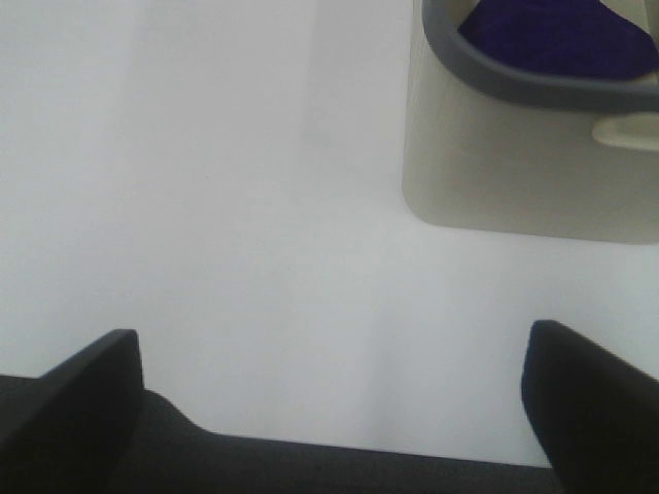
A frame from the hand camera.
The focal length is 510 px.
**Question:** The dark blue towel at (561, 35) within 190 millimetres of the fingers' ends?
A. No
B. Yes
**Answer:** A.

